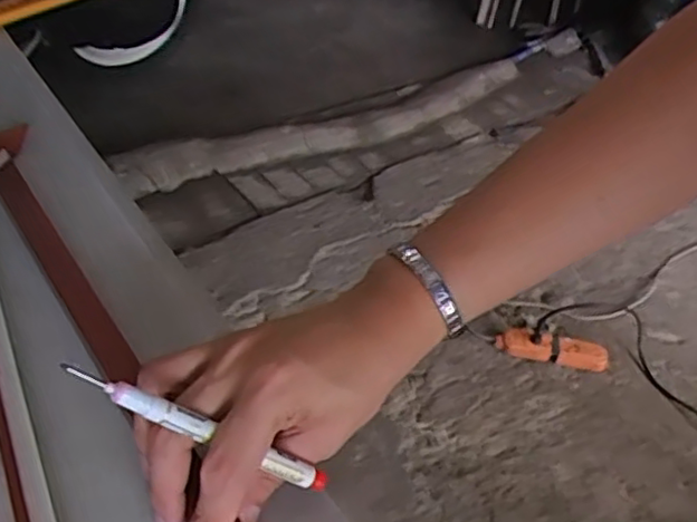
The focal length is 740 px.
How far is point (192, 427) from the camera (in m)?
0.318
